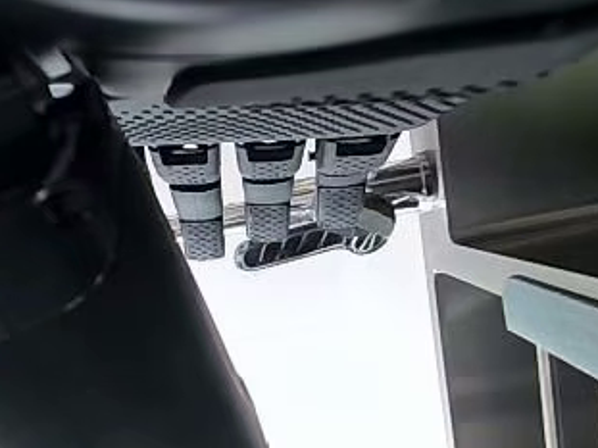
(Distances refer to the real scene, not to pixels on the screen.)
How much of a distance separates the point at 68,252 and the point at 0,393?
0.064 ft

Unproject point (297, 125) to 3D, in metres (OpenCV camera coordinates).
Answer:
(-0.001, -0.014, 0.086)

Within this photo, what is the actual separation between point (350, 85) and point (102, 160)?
0.03 m

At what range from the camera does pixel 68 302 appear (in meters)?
0.06

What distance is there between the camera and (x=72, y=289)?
0.193ft

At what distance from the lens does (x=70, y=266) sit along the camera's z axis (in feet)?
0.19

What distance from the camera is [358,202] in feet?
0.56

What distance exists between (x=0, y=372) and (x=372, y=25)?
52mm

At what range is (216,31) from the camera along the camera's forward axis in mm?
56

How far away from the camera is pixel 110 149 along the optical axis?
61mm

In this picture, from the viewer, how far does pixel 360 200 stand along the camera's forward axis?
0.17 meters

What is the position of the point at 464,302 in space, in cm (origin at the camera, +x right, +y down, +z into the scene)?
(12.2, 6.1, 46.8)

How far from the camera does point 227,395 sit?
7.2cm

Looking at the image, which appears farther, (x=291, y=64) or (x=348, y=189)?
(x=348, y=189)

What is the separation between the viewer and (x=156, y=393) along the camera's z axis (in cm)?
6.5

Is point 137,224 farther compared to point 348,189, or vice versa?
point 348,189

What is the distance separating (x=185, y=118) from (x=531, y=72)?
0.133 feet

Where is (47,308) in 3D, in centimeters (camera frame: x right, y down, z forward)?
(-2.7, 0.9, 5.8)

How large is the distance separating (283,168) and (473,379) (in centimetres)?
37.8

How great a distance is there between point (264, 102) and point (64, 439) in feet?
0.15
